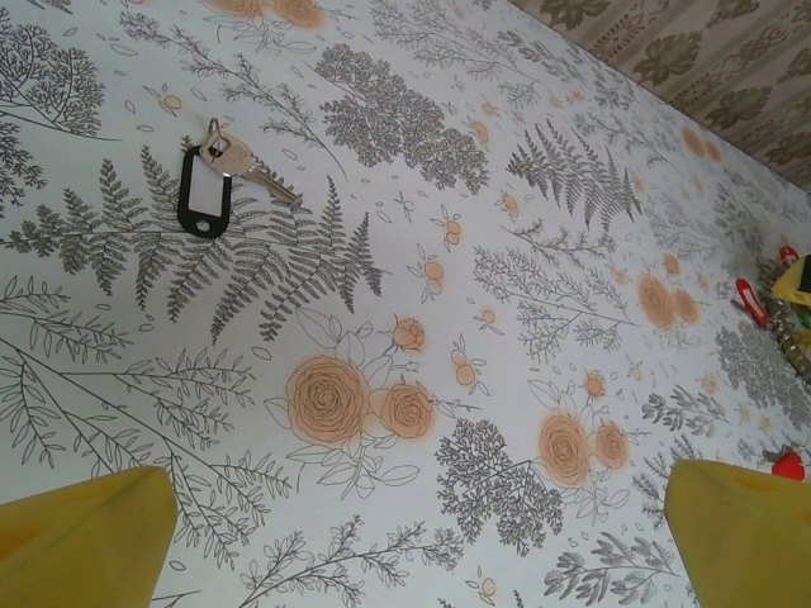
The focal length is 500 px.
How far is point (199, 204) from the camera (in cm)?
22.5
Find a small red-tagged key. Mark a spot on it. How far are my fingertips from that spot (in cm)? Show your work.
Where the fingertips would meet: at (419, 485), depth ≈ 9.4 cm
Small red-tagged key: at (748, 294), depth ≈ 47.7 cm
Ahead = object depth - fingertip depth = 47.7 - 9.4 = 38.3 cm
Right of the fingertips ≈ 32.8 cm
Down from the fingertips ≈ -4.4 cm
Straight-line distance = √(ahead² + right² + down²) = √(38.3² + 32.8² + (-4.4)²) = 50.6 cm
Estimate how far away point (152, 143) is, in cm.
22.4
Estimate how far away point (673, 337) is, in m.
0.388
